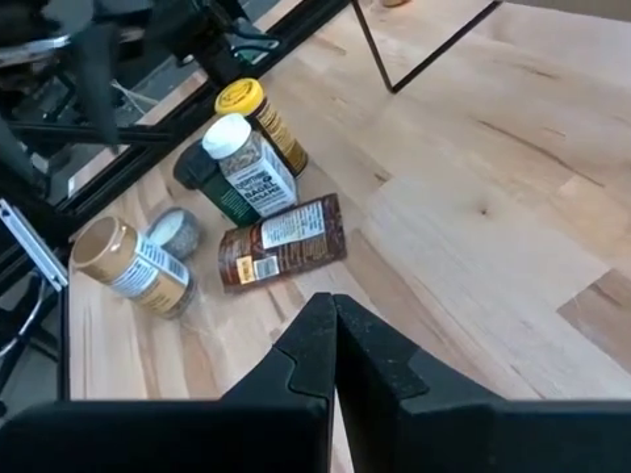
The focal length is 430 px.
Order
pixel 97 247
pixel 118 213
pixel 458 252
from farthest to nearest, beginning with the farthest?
pixel 118 213
pixel 97 247
pixel 458 252

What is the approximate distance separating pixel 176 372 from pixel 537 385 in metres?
0.293

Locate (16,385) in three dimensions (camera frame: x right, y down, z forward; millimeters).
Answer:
(-1304, 650, 1768)

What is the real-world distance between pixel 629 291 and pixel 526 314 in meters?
0.057

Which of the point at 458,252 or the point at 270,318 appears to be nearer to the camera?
the point at 458,252

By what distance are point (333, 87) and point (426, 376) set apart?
0.509 m

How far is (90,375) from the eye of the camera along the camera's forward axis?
442mm

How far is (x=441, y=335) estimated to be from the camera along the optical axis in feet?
0.966

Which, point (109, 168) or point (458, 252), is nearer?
point (458, 252)

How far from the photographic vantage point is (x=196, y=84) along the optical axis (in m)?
0.719

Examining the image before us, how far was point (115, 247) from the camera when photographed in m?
0.357

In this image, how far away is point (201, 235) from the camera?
484 mm

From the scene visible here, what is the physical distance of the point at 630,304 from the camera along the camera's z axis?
0.835ft

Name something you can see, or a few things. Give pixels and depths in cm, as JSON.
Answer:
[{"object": "yellow-lidded jar", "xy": [243, 107], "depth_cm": 38.8}, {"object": "tan-lidded jar", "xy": [128, 263], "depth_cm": 37.0}, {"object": "white-capped bottle", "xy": [239, 157], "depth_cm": 37.4}, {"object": "flat brown packet", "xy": [284, 242], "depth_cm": 40.1}]

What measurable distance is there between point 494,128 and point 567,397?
22.6 centimetres

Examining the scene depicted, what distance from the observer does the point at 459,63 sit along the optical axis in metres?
0.443

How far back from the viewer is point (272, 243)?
1.324 ft

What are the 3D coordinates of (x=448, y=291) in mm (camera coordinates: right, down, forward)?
(95, 39, 310)
